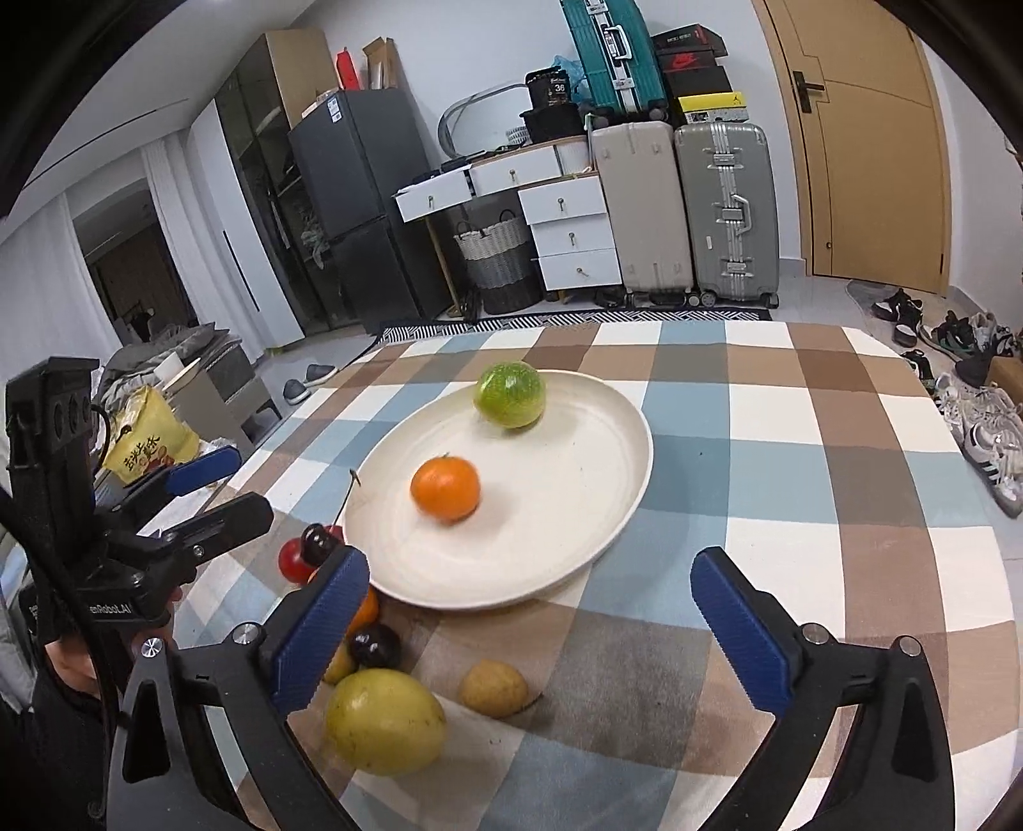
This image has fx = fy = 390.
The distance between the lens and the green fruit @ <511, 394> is 30 cm.
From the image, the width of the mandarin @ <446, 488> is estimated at 5 cm.
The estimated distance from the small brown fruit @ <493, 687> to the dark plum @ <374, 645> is 8 cm.
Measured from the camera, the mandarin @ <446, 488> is 25 cm away.
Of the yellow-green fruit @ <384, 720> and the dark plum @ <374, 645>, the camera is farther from the dark plum.
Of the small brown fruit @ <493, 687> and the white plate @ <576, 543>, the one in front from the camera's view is the small brown fruit.
